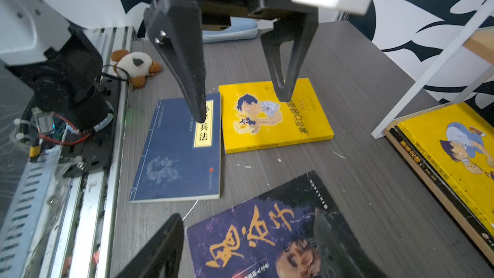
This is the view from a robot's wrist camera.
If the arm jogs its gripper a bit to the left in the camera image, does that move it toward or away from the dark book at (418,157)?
Away from.
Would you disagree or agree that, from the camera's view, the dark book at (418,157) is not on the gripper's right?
Disagree.
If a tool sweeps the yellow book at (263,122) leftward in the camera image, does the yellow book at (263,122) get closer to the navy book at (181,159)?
Yes.
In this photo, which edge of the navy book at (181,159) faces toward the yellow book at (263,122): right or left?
Right.
